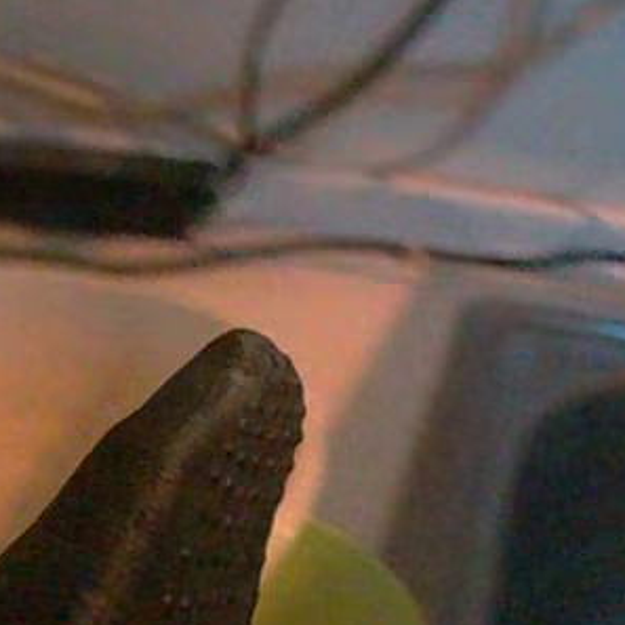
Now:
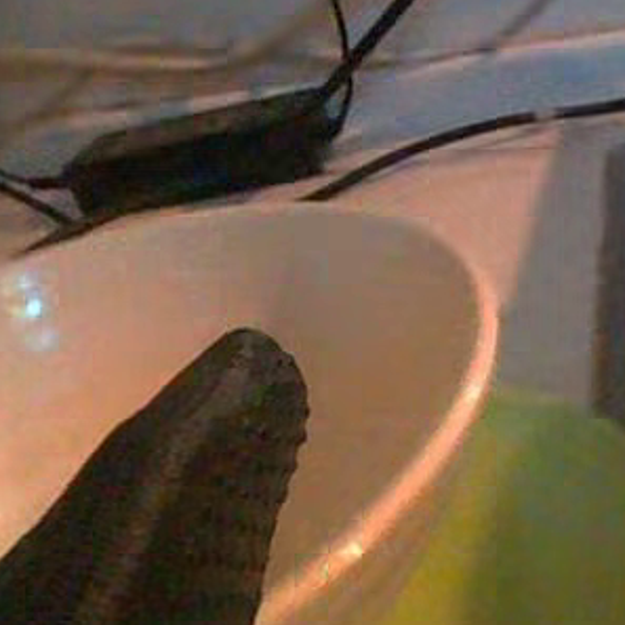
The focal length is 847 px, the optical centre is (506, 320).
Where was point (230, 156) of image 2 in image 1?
[97, 199]
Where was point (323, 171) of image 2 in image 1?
[191, 241]
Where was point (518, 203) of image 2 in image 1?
[368, 327]
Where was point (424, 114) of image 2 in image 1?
[302, 215]
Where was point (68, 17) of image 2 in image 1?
out of view
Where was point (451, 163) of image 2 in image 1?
[315, 269]
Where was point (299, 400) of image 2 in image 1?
on the gripper
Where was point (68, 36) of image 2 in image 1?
out of view
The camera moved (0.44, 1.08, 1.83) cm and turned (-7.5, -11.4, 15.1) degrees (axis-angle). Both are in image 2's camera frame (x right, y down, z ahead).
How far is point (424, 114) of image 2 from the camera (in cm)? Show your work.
In image 1: (302, 215)
Lens distortion: small
Without the rotation = (302, 215) rotated by (7.5, 11.4, -15.1) degrees = (436, 141)
Parallax in y = 141 - 114 = 27 px
Pixels from centre = 141 - 320 = -179 px
Depth = (focal length * move down - pixels from centre * move ahead) / parallax = (847 * 1.08 - (-179) * 1.83) / 27 = (914.76 - (-327.57)) / 27 = 1242.33 / 27 = 46.0 cm
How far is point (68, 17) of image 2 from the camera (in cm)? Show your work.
In image 1: out of view, so can't triangulate
Estimated depth: about 45.1 cm
